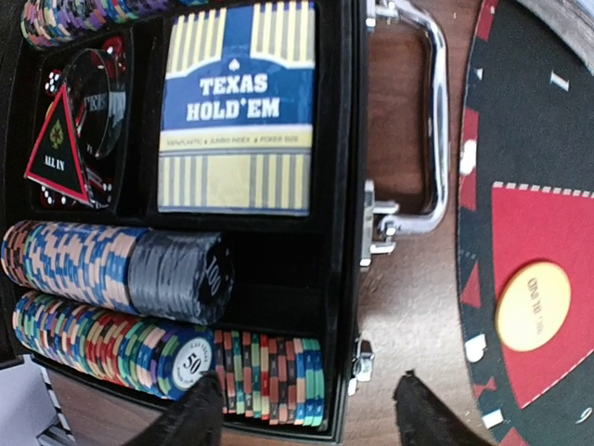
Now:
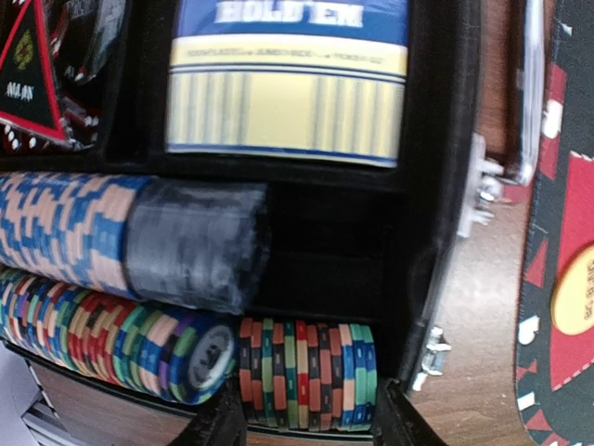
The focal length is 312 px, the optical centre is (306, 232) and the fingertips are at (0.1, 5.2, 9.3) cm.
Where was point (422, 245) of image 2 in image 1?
[328, 271]
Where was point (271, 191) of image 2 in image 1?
[230, 238]
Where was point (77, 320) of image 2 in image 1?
[93, 331]
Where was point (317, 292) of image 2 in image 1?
[270, 313]
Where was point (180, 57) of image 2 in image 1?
[164, 145]
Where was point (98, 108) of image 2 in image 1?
[111, 178]
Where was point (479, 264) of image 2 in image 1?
[413, 290]
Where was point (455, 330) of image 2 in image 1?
[399, 349]
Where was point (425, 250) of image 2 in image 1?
[329, 275]
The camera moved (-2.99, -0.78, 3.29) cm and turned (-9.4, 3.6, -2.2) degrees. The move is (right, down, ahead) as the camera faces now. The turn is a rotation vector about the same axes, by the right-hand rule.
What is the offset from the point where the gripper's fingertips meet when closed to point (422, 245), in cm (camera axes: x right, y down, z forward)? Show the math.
Same point in image 1: (328, 271)
Lens distortion: small
Without the rotation = (328, 271) rotated by (9.4, -3.6, 2.2) degrees = (308, 220)
Parallax in x = 308 - 422 = -114 px
Pixels from centre = 308 - 306 = 2 px
Depth = (focal length * move right - pixels from centre * move ahead) / parallax = (312 * (-2.99) - 2 * 3.29) / (-114) = (-932.88 - 6.58) / (-114) = -939.46 / (-114) = 8.2 cm
Right of the camera = (x - centre x) * depth / focal length = (422 - 306) * 8.2 / 312 = 3.0 cm
Down from the camera = (y - centre y) * depth / focal length = (245 - 232) * 8.2 / 312 = 0.3 cm
From the fingertips = (right, down, depth) - fingertips = (3.0, 0.3, 8.2) - (0.1, 5.2, 9.3) = (2.9, -4.9, -1.1) cm
Would closing now pinch that exact spot? no
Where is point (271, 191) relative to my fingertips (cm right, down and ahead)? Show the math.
Same point in image 1: (230, 238)
Lens distortion: small
Without the rotation = (230, 238) rotated by (9.4, -3.6, 2.2) degrees = (209, 183)
Parallax in x = 209 - 271 = -62 px
Pixels from centre = 209 - 306 = -97 px
Depth = (focal length * move right - pixels from centre * move ahead) / parallax = (312 * (-2.99) - (-97) * 3.29) / (-62) = (-932.88 - (-319.13)) / (-62) = -613.75 / (-62) = 9.9 cm
Right of the camera = (x - centre x) * depth / focal length = (271 - 306) * 9.9 / 312 = -1.1 cm
Down from the camera = (y - centre y) * depth / focal length = (191 - 232) * 9.9 / 312 = -1.3 cm
From the fingertips = (right, down, depth) - fingertips = (-1.1, -1.3, 9.9) - (0.1, 5.2, 9.3) = (-1.2, -6.5, 0.6) cm
Would closing now pinch that exact spot? no
